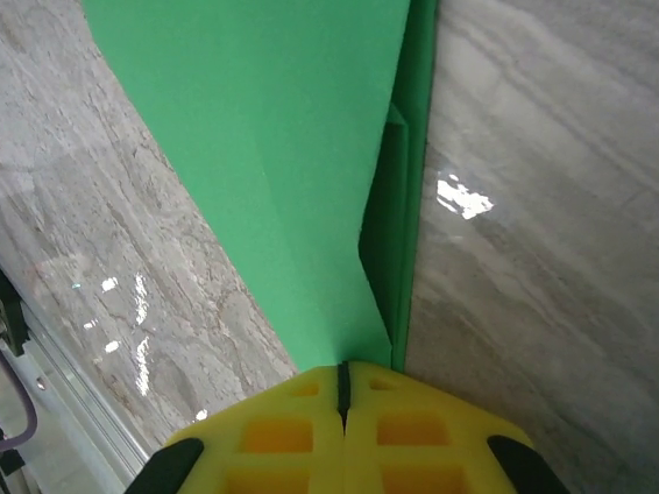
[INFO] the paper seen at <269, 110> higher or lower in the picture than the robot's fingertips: Higher.
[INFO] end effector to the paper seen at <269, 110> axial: 1.2 centimetres.
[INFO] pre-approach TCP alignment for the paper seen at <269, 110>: 1.4 centimetres to the left and 5.4 centimetres up.
